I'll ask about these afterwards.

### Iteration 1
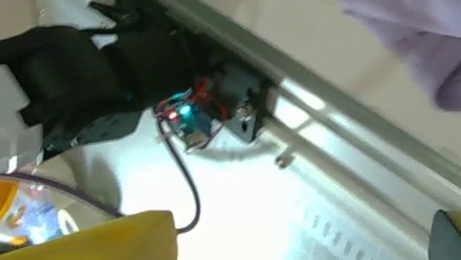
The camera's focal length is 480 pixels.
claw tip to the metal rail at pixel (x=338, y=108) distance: 9 inches

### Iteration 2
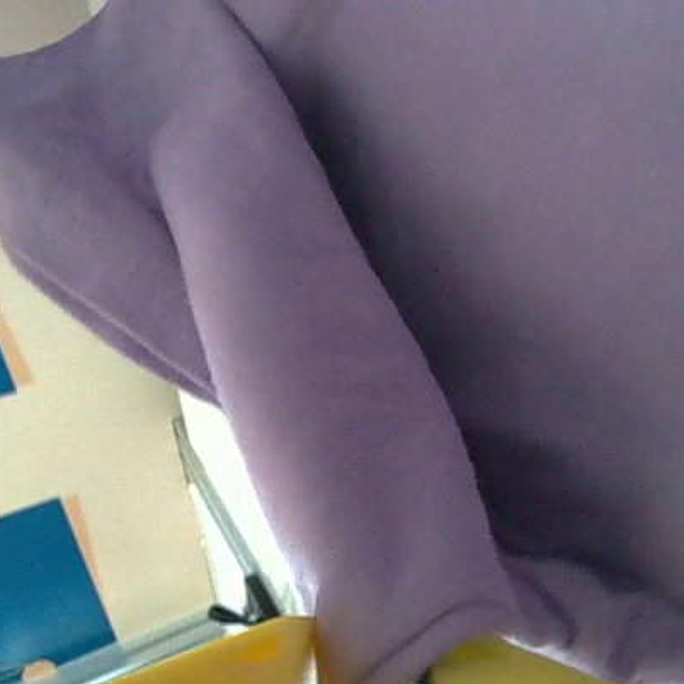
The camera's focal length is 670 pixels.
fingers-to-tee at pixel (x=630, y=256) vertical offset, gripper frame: up: 2 inches

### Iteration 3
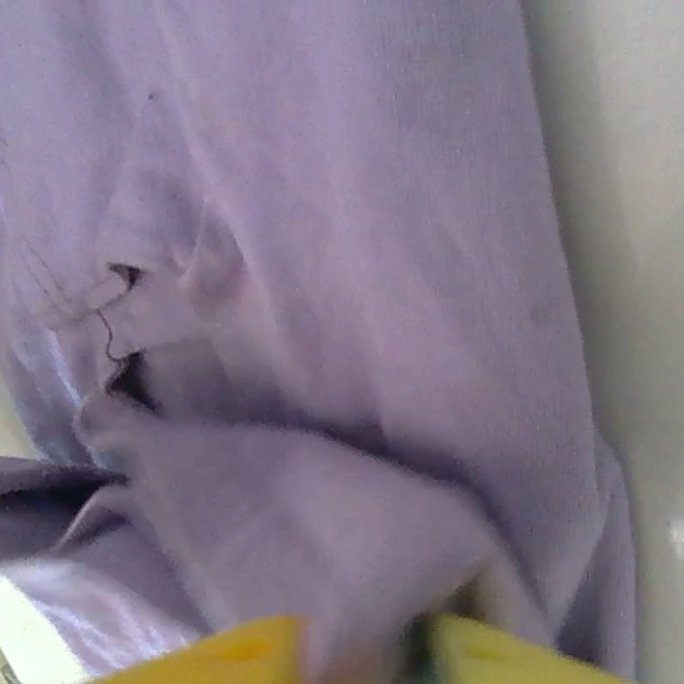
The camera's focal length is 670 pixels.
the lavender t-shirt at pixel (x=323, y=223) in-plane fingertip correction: left: 0 inches, then up: 2 inches
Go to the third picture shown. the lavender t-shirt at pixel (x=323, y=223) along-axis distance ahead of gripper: 2 inches
